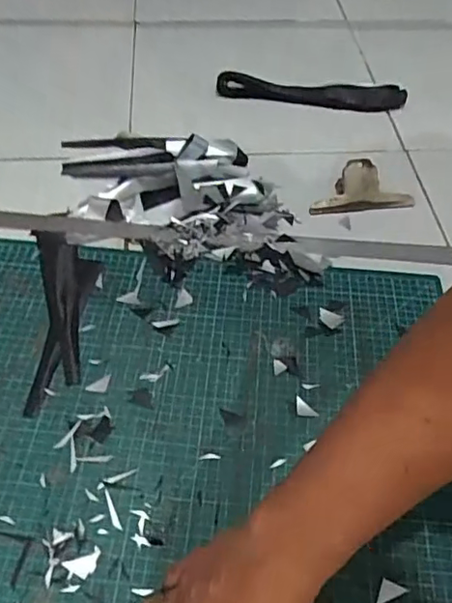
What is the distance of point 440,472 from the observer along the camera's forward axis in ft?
0.936

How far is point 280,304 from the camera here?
0.619 meters

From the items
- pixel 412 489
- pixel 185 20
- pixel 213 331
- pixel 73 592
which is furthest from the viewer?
pixel 185 20

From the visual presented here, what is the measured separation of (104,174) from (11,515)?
1.511ft

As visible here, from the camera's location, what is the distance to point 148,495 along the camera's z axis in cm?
48.3

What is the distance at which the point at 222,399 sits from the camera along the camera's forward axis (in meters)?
0.545

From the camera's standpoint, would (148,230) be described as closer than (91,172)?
Yes

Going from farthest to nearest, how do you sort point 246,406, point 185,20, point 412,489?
point 185,20 → point 246,406 → point 412,489

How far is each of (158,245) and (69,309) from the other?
0.134m

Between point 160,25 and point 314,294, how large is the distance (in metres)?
0.721

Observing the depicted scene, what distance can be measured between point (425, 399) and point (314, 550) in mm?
105

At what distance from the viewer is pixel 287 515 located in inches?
12.18

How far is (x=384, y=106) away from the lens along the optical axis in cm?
85.0

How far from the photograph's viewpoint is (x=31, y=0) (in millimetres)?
1183

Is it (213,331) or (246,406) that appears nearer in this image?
(246,406)

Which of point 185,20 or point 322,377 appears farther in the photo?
point 185,20

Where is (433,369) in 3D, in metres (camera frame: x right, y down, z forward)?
(0.105, 0.035, 0.280)

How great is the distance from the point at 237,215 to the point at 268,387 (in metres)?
0.251

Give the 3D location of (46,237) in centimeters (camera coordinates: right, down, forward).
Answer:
(-21.8, -7.8, 67.8)

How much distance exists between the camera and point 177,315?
0.608m

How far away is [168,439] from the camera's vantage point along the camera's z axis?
0.517 metres

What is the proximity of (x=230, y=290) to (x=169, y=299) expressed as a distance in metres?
0.069

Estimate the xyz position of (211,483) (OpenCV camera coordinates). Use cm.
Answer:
(-1.3, 16.2, 49.2)
